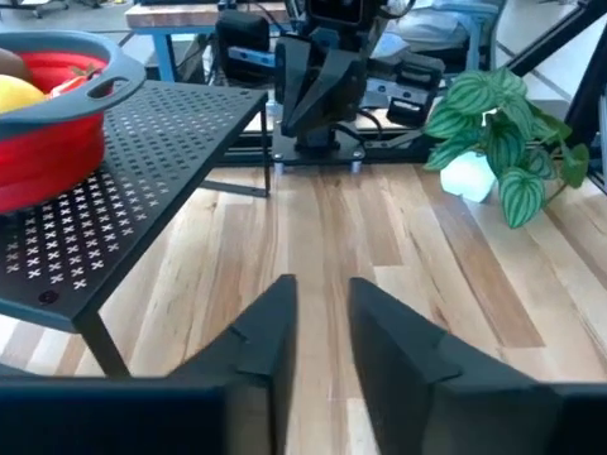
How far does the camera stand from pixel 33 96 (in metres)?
0.234

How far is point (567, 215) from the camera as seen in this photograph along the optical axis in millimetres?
505

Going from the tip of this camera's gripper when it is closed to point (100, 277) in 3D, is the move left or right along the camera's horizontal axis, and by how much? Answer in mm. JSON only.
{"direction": "left", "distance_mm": 123}

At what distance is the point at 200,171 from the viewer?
32.6 cm

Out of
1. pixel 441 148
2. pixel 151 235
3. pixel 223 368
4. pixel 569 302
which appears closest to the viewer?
pixel 223 368

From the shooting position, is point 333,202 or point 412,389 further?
point 333,202

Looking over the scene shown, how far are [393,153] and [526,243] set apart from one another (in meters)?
0.214

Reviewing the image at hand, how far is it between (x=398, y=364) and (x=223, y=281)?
36.5cm

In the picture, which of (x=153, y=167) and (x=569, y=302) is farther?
(x=569, y=302)

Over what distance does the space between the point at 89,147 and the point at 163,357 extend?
0.601 feet

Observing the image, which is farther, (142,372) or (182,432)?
(142,372)

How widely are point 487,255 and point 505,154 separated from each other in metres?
0.111

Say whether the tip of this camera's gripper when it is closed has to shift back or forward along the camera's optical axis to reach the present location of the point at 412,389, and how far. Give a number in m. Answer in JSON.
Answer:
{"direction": "back", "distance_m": 0.045}

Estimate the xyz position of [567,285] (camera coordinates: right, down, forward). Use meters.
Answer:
(0.263, 0.057, 0.415)

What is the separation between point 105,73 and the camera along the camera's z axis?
10.19 inches

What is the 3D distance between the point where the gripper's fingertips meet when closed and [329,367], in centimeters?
25.1

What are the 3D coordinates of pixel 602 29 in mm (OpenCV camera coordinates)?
(359, -238, 504)

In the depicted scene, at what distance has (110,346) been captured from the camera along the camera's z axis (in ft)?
0.814

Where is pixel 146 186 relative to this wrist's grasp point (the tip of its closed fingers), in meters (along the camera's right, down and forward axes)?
(-0.125, -0.051, 0.195)

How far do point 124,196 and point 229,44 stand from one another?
156mm

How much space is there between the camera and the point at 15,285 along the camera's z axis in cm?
22.6

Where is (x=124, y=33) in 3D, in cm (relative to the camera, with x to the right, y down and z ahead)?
(-175.4, -190.0, 393.5)

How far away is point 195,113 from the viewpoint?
403 millimetres

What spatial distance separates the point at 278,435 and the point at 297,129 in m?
0.257

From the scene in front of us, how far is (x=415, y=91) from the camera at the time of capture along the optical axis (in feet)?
1.075

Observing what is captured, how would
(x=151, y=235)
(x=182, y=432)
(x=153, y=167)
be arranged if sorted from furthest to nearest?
1. (x=153, y=167)
2. (x=151, y=235)
3. (x=182, y=432)

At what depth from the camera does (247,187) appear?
0.548 meters
